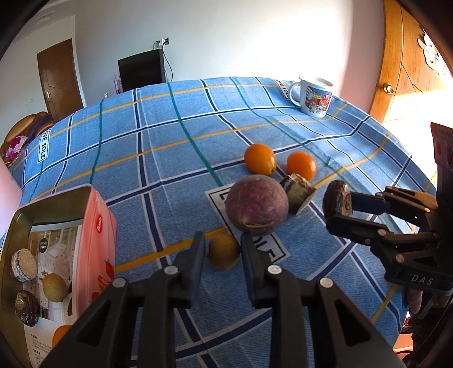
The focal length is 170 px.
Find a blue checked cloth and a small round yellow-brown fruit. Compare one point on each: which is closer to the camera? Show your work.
Blue checked cloth: pixel (175, 158), depth ≈ 21.6 cm
Small round yellow-brown fruit: pixel (224, 253), depth ≈ 10.8 cm
Compare the depths: 10.8 < 21.6
Closer to the camera: small round yellow-brown fruit
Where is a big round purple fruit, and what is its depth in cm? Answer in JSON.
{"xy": [256, 208], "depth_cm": 11.7}
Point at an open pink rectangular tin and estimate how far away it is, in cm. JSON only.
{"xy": [99, 232], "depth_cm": 10.8}
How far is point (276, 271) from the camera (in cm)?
7.5
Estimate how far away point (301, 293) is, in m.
0.064
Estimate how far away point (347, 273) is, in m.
0.114
